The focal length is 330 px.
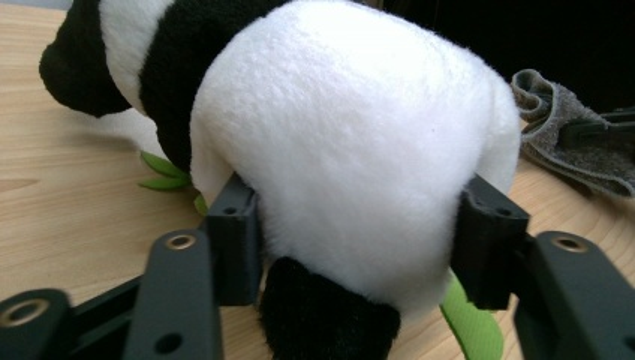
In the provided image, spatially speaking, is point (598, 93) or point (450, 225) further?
point (598, 93)

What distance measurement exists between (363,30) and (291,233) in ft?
0.179

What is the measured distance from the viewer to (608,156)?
1.124 feet

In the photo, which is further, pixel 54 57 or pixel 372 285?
pixel 54 57

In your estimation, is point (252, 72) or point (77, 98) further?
point (77, 98)

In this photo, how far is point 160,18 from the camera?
0.118 meters

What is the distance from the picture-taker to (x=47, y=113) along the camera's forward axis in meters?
0.193

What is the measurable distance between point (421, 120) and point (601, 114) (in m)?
0.419

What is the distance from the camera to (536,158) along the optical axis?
0.378 metres

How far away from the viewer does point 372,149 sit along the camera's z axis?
0.076 meters

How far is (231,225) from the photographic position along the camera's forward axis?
0.073 m

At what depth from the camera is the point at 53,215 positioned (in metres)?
0.152

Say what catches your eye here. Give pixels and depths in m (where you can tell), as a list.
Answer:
- grey cloth [551, 149]: 0.365 m
- green leaf [468, 321]

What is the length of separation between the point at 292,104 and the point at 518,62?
147.8cm

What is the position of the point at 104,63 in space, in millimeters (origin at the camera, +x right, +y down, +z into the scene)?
(-94, -51, 141)

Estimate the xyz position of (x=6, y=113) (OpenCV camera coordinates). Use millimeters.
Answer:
(-176, -38, 183)

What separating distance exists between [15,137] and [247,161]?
0.566 ft

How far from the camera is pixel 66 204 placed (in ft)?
0.518
